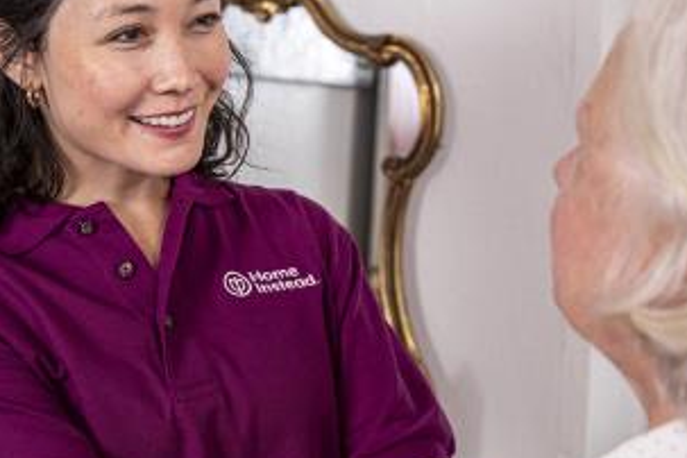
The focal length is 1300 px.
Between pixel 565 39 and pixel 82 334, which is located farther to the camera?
pixel 565 39

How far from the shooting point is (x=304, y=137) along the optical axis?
87.4 inches

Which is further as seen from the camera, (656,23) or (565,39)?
(565,39)

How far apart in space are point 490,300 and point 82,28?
100 centimetres

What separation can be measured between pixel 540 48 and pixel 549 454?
659mm

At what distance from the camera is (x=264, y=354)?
4.56ft

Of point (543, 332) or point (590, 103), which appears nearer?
point (590, 103)

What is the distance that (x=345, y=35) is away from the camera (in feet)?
6.92

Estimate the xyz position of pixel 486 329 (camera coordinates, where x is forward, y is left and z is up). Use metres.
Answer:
(2.13, -0.23, -0.17)

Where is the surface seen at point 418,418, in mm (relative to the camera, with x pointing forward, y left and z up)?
(1477, -85, -214)

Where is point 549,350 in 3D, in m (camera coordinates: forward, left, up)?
(2.08, -0.33, -0.19)

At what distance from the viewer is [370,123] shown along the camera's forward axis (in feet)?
7.02

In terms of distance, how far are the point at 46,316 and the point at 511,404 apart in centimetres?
103

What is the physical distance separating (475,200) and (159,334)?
34.9 inches

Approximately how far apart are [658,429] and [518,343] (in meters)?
1.22

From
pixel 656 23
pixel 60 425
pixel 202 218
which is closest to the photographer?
pixel 656 23

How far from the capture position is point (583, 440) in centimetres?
212

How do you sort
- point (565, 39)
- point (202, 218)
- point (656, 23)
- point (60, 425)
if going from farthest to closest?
point (565, 39) → point (202, 218) → point (60, 425) → point (656, 23)

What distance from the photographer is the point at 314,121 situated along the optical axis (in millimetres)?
2191

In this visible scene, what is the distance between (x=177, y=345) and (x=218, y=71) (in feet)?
0.95

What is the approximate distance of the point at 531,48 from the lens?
201cm

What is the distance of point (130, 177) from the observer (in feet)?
4.65

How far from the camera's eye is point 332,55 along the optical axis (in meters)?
2.15
